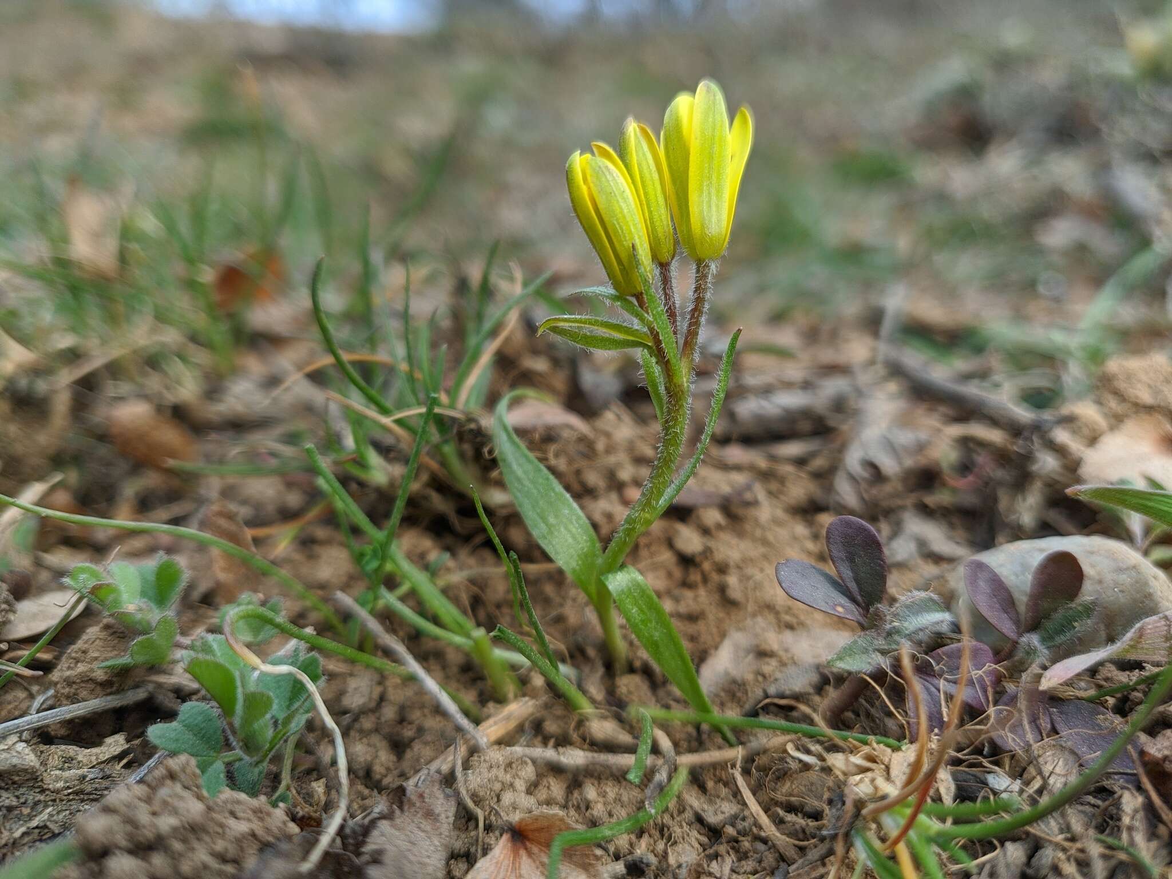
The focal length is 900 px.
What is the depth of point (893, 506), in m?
0.131
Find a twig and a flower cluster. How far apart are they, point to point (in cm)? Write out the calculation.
Twig: at (628, 760), depth ≈ 9.8 cm
Flower cluster: at (662, 187), depth ≈ 9.8 cm
Difference across the image ≈ 6.2 cm
Depth difference = 9.8 - 9.8 = 0.0 cm
Straight-line distance = √(difference across the image² + depth difference²) = √(6.2² + 0.0²) = 6.2 cm
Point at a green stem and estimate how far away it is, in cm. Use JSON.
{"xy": [767, 724], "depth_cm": 9.1}
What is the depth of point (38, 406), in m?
0.144
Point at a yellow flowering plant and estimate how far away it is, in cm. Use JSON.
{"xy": [662, 337], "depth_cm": 9.1}
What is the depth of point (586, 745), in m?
0.102
